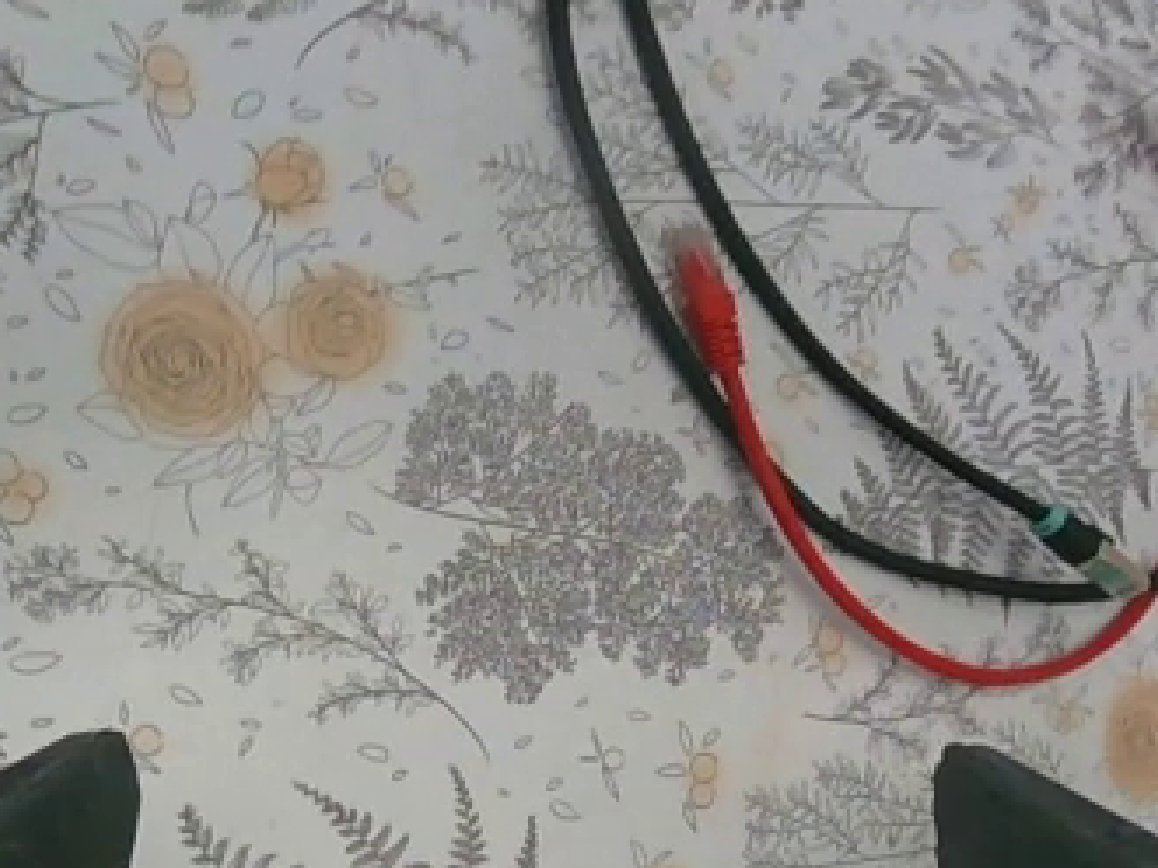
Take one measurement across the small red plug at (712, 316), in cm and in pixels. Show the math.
True span ≈ 4.5 cm
Endpoints: (683, 228), (731, 370)
Span in pixels = √((731 - 683)² + (370 - 228)²) = 150 px
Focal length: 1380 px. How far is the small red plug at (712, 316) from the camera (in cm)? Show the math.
Depth = focal length · true span / span in pixels = 1380 · 4.5 / 150 = 41.4 cm
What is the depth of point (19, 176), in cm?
31.7
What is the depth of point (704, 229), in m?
0.411
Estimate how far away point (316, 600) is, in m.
0.350
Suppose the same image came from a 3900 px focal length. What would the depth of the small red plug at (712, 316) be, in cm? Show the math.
Depth = focal length · true span / span in pixels = 3900 · 4.5 / 150 = 117.0 cm
